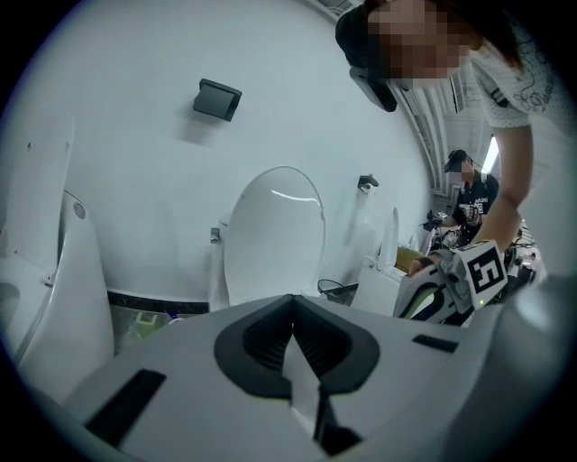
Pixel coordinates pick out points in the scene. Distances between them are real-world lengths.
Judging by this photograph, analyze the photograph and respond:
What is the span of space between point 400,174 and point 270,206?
1867mm

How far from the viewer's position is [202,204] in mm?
522

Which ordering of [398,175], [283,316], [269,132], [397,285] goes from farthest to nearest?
[398,175] > [397,285] > [269,132] > [283,316]

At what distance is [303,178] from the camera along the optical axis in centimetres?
44.9

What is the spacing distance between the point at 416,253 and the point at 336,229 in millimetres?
1105

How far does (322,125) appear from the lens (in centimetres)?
68.9

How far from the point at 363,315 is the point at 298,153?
29.98 inches

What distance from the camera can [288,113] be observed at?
57.6 cm

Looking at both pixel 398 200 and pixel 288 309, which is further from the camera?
pixel 398 200

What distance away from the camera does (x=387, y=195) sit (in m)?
1.279

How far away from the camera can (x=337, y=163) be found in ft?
2.703

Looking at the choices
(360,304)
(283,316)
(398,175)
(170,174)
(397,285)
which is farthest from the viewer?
(398,175)

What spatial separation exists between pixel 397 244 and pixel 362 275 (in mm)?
511

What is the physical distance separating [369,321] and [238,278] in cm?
35.9

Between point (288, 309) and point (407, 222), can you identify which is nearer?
point (288, 309)

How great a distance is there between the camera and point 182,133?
0.396 m

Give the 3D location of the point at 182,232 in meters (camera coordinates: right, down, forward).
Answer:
(-0.469, 0.008, 0.506)

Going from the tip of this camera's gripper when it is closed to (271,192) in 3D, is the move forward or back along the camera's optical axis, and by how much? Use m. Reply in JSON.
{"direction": "forward", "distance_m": 0.281}

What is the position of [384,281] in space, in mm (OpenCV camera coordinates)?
(721, 386, 880)

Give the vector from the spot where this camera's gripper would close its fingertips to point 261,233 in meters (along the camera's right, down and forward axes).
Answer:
(-0.091, -0.045, 0.275)

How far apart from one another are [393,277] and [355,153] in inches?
38.01

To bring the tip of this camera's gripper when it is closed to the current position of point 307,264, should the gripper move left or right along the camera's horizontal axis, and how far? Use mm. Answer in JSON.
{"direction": "right", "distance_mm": 58}

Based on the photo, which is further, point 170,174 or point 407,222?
point 407,222

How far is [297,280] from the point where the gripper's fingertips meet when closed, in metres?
0.379

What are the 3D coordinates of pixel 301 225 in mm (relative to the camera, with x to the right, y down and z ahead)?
(40, -18, 459)

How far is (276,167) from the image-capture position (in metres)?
0.391

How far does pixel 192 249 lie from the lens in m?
0.544
